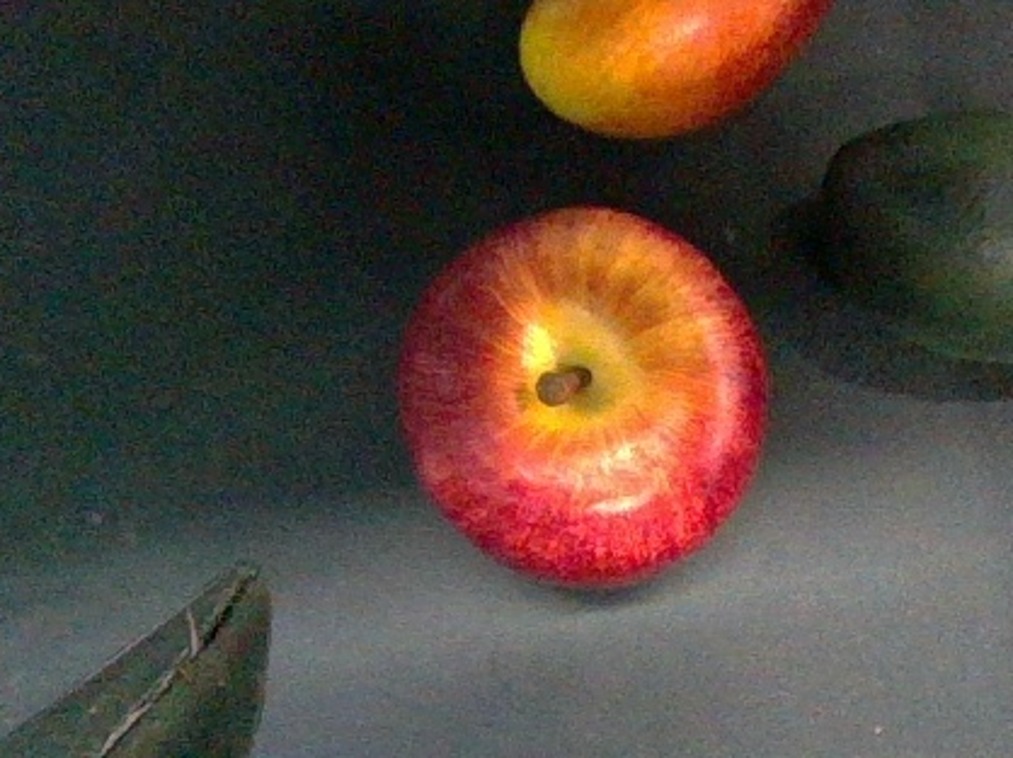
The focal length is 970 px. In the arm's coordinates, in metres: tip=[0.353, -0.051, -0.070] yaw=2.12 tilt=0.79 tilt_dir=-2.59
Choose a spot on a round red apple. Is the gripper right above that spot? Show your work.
Round red apple: pixel (582, 379)
Where the gripper would land: (613, 629)
Error right in the image ≈ -0.009 m
Error up in the image ≈ 0.044 m
Image right, in the arm's axes = (cos(yaw), sin(yaw)) = (cos(2.12), sin(2.12)) = (-0.522, 0.853)
Image up, in the arm's axes = (-sin(yaw), cos(yaw)) = (-0.853, -0.522)
Move = error right * image right + error up * image up = -0.009 * (-0.522, 0.853) + 0.044 * (-0.853, -0.522) = (-0.033, -0.031) m
New position = tip + move = (0.353, -0.051) + (-0.033, -0.031) = (0.320, -0.082) m
Distance to move = sqrt((-0.033)^2 + (-0.031)^2) = 0.045 m
Lined up (within 0.02 m)? 0.045 >= 0.02, so no
